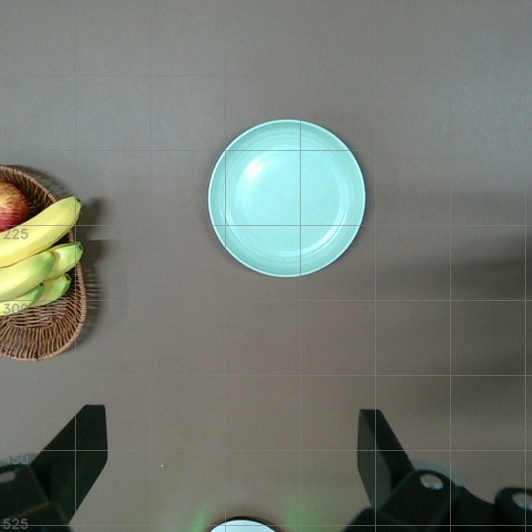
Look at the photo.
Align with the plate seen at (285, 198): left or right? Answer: right
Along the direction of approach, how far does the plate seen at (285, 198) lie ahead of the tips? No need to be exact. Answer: 41 cm
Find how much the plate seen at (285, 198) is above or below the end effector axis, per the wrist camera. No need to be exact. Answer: up by 12 cm
